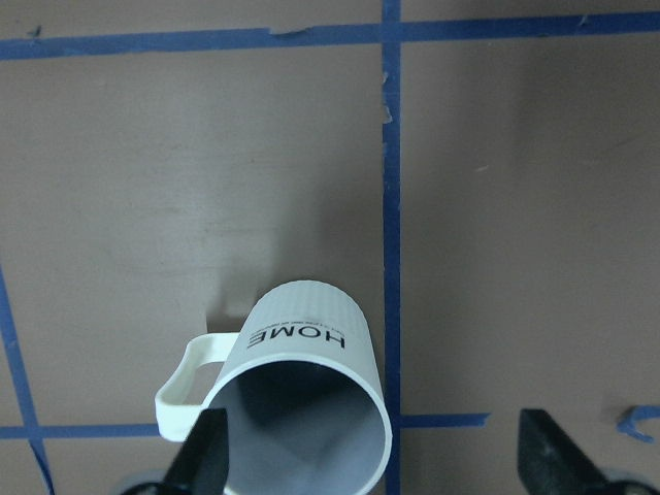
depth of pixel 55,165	27.2 centimeters
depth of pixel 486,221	27.9 centimeters
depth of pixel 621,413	31.4 centimeters
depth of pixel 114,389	31.2 centimeters
